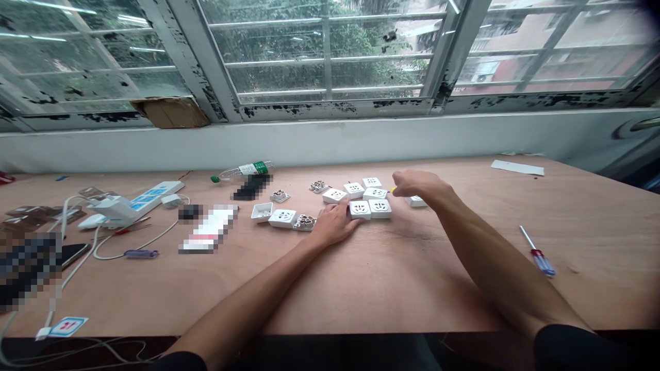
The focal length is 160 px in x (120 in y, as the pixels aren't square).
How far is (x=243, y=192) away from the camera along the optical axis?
55.2 cm

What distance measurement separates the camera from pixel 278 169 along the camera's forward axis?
2.250 ft

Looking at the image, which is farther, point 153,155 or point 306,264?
point 153,155

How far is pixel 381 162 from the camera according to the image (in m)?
0.706

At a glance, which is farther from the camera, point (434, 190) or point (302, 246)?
point (302, 246)

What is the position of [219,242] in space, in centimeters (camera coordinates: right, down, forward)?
(-26.2, 17.9, 38.7)

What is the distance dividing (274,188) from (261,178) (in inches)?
4.14

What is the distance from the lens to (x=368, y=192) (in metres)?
0.457

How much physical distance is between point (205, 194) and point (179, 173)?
0.281 m

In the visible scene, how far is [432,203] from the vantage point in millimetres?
249

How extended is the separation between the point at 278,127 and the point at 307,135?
10.9 cm

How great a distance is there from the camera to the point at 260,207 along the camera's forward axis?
445 millimetres

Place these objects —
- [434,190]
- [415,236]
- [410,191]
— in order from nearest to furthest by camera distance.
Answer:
[434,190] → [410,191] → [415,236]

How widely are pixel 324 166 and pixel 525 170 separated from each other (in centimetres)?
70.8

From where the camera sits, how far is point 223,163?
2.302ft

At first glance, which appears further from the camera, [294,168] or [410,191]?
[294,168]

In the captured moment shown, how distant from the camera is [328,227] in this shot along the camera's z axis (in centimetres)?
33.0

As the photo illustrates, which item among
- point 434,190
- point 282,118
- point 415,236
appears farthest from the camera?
point 282,118

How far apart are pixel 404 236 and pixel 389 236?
0.102 feet

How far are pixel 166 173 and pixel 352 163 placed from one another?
0.811 meters

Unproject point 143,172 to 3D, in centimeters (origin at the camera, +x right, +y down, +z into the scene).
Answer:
(-83.4, -8.2, 72.3)

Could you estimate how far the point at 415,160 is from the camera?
0.720m

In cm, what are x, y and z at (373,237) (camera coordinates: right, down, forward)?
(9.6, 14.9, 35.7)
